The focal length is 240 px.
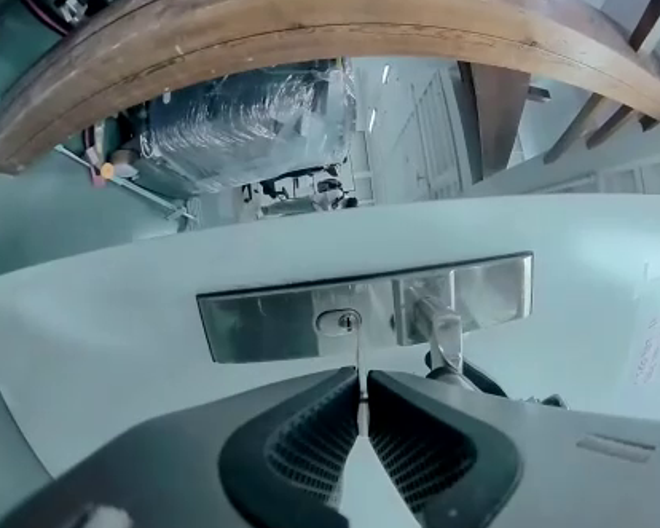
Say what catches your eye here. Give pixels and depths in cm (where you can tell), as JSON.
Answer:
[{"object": "key", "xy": [357, 364]}, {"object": "keyhole", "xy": [341, 323], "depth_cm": 20.4}]

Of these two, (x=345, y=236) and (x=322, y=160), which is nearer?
(x=345, y=236)

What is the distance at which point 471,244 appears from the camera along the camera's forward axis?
195mm

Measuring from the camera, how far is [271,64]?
13.70 inches

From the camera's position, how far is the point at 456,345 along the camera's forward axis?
150mm

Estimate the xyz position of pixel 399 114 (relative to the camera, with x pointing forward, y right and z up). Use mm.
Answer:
(3293, 1041, 2368)

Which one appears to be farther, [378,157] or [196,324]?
[378,157]

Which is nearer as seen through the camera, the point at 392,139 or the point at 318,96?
the point at 318,96

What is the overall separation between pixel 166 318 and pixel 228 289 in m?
0.079

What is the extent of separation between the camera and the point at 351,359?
0.702 ft

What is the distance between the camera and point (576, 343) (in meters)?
0.209

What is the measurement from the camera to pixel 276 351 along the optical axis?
21.2 centimetres

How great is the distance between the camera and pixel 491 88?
59.8 centimetres

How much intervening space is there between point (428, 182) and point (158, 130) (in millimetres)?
3358

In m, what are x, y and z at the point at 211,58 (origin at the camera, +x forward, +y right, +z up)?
(0.308, -0.207, 0.334)

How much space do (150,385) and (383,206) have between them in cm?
31.3

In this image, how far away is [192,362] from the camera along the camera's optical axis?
223 millimetres

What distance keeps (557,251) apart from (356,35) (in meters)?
0.423
